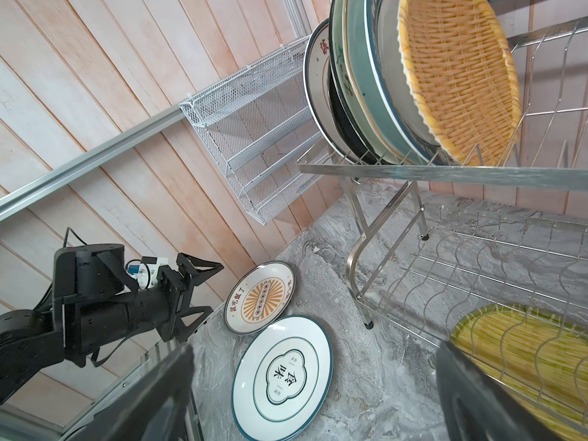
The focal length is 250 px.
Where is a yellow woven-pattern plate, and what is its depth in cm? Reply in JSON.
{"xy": [497, 333], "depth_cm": 35.6}
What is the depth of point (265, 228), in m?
0.788
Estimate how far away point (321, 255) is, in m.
0.662
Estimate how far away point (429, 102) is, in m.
0.200
